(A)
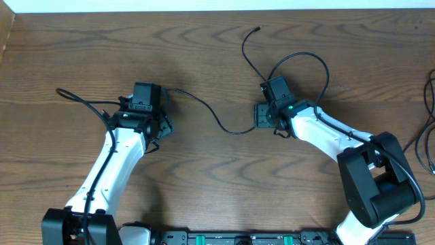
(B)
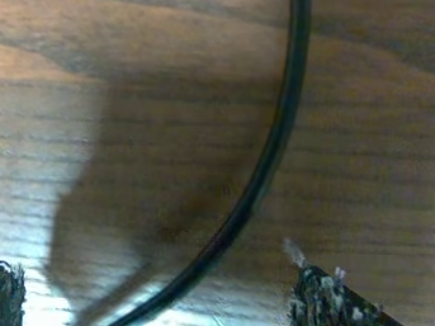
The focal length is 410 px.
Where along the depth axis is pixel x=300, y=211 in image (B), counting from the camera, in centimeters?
10.9 cm
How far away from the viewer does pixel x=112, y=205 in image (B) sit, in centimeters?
10.7 cm
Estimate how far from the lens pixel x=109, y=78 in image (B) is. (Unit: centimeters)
10.5 cm
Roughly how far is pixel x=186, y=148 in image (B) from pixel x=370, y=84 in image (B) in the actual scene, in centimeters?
4.8 cm
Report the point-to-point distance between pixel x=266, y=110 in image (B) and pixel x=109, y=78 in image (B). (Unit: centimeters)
4.1 cm
